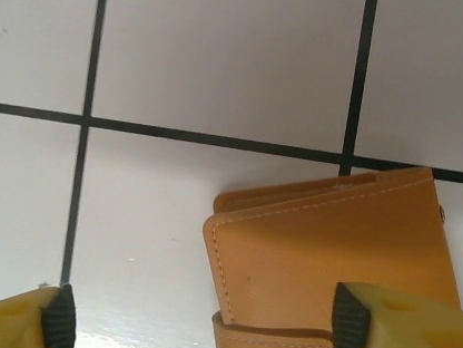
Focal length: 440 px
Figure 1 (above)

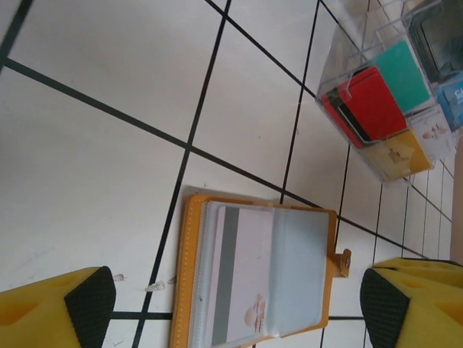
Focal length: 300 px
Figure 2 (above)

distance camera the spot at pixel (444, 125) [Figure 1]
Estimated at 154 mm.
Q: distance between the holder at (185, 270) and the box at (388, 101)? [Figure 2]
The distance is about 242 mm.
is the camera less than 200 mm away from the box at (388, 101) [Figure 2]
no
